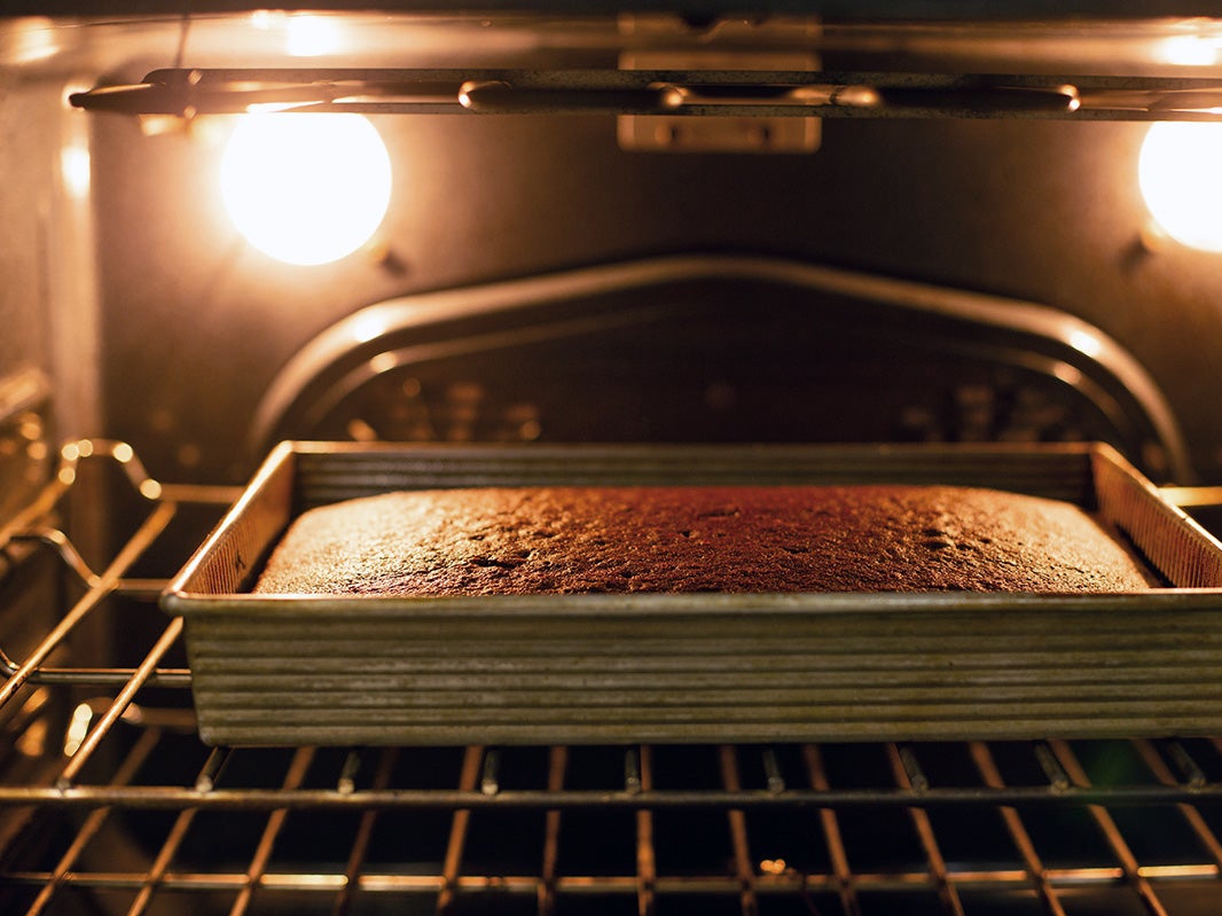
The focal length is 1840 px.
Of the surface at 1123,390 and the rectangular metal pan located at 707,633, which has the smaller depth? The rectangular metal pan located at 707,633
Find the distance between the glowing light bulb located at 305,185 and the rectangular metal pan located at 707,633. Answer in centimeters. 26.6 centimetres
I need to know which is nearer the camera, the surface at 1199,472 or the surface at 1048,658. The surface at 1048,658
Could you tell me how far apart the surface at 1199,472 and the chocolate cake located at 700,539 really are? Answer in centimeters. 23.6 centimetres
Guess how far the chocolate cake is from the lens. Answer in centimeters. 65.7 centimetres
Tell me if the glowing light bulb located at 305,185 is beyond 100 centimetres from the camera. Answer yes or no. No
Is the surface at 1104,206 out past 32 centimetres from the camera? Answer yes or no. Yes
